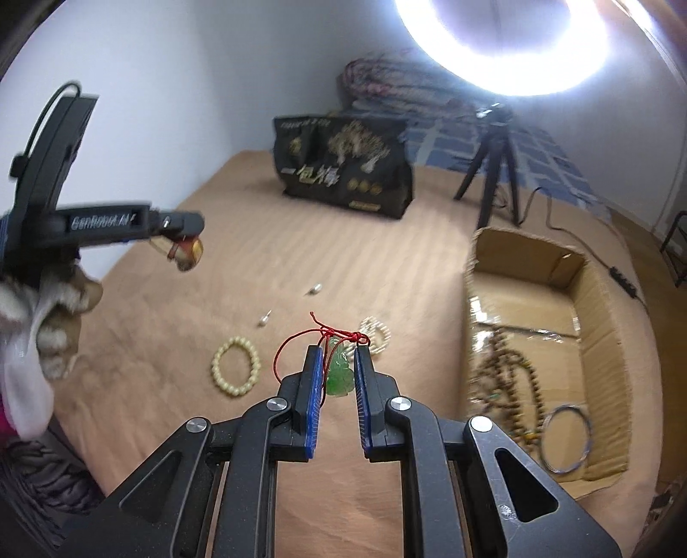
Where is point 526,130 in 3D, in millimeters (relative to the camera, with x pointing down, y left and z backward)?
(-722, -878, -838)

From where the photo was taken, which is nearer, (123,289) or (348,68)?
(123,289)

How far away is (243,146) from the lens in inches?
25.12

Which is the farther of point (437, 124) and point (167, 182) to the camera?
point (437, 124)

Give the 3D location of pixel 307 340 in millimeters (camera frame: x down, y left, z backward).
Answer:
(55, 31, -262)

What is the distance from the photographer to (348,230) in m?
0.374

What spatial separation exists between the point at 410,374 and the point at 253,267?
23.9 centimetres

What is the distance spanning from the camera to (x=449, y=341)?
0.793ft

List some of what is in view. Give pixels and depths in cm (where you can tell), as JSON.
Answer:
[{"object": "dark beaded necklace", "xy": [510, 373]}, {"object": "bunched pearl strand", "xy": [380, 337]}, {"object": "cardboard box", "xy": [601, 300]}, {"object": "cream bead bracelet", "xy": [236, 371]}, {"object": "green jade pendant", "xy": [338, 374], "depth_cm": 11.3}, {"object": "thin bangle", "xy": [566, 437]}]

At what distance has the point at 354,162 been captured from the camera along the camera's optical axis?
361 millimetres

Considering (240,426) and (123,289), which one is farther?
(123,289)

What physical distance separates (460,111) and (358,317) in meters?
1.020

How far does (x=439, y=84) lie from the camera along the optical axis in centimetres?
76.0

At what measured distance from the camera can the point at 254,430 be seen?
6.5 centimetres

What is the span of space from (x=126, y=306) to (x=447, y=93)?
1.194 meters

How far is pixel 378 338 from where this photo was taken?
25.4 centimetres

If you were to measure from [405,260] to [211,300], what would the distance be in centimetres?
25.2

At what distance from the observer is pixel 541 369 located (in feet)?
0.647
